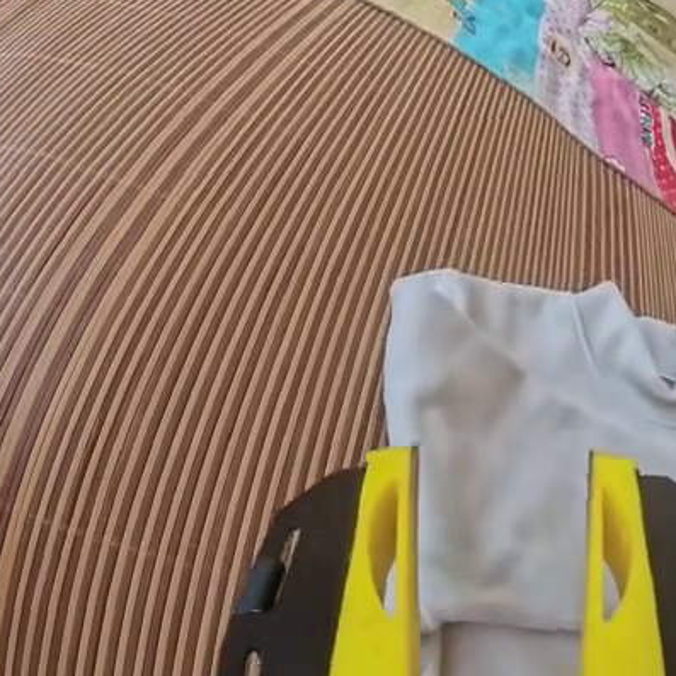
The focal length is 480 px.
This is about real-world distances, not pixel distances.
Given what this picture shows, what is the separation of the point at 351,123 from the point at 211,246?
5.74 inches

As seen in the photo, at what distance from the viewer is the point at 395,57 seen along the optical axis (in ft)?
1.30

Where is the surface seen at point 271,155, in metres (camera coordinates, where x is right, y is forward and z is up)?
(-0.046, 0.301, 0.112)

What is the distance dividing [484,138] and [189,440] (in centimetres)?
32.4

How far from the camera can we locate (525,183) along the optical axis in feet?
1.22

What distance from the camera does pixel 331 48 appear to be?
373 millimetres

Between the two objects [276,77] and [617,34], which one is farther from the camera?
[617,34]

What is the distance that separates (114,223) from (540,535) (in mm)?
277

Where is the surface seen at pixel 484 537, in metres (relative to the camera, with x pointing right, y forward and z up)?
(0.069, 0.212, -0.096)

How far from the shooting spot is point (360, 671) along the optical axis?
0.207 ft

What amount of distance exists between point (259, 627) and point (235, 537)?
129 mm

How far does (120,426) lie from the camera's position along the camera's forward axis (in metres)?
0.21

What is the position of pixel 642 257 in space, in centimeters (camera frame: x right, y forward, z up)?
(27.4, 38.9, 8.9)

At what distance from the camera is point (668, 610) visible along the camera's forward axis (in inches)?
2.23

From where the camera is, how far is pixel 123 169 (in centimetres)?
26.8

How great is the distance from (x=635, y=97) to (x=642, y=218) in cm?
31.1

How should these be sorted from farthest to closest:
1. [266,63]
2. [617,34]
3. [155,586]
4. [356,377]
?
[617,34] → [266,63] → [356,377] → [155,586]

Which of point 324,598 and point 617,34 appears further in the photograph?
point 617,34

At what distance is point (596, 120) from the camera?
513mm

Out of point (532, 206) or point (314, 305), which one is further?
point (532, 206)

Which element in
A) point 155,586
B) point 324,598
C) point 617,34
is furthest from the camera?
point 617,34

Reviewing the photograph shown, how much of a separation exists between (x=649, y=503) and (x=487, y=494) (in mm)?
149

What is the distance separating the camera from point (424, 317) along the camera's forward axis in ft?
0.83
